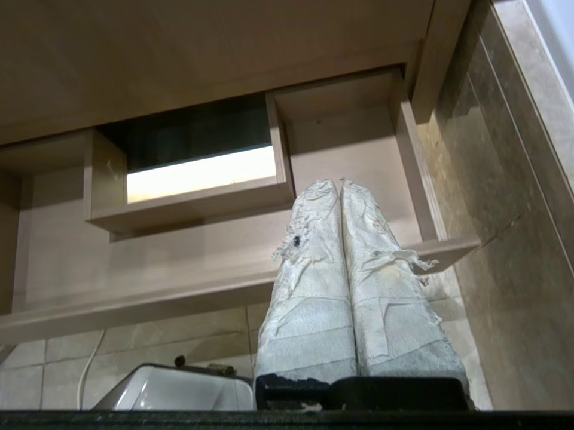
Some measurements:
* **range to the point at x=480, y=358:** 0.90 metres.
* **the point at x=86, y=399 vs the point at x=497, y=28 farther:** The point at x=86, y=399.
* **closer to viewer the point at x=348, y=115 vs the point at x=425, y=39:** The point at x=425, y=39.
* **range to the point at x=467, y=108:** 0.72 metres.
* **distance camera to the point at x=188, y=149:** 0.98 metres.
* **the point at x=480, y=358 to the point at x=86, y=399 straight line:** 1.02 metres.
